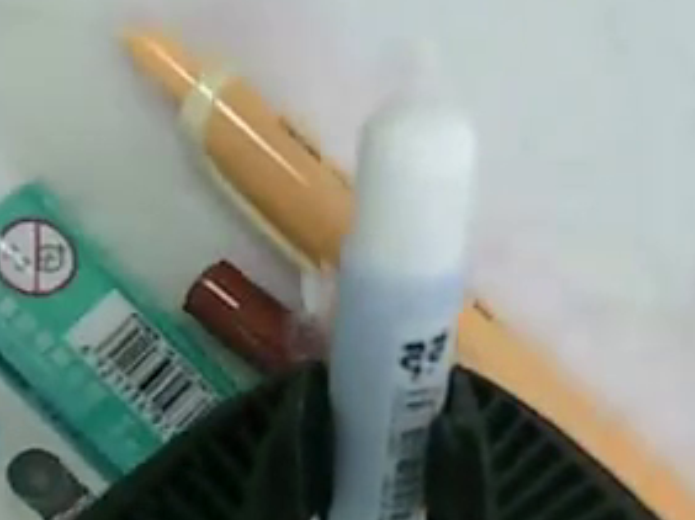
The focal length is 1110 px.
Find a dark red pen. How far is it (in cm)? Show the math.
Position in the image: (240, 311)
Edges: (233, 351), (274, 295)
Size in the image = √((274 - 233)² + (351 - 295)²) = 69 px
Real size ≈ 1.0 cm
Distance from the camera = focal length · real size / size in the image = 1110 · 1.0 / 69 = 16.1 cm
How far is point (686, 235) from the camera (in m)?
0.164
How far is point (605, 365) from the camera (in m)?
0.170
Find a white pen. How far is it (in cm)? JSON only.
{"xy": [405, 277], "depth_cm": 13.0}
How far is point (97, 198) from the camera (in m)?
0.172
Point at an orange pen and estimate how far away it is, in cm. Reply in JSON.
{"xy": [622, 434], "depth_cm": 17.3}
